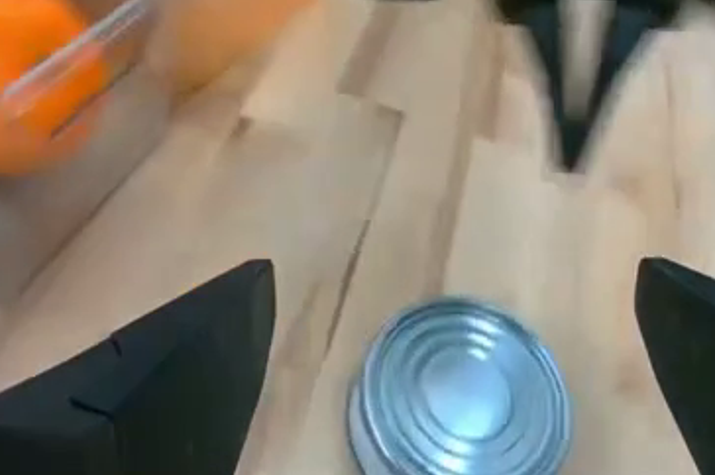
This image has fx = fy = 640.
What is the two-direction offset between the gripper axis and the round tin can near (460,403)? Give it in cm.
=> 1.1 cm to the right, 10.7 cm down.
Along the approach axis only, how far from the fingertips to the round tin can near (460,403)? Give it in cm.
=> ~9.6 cm.
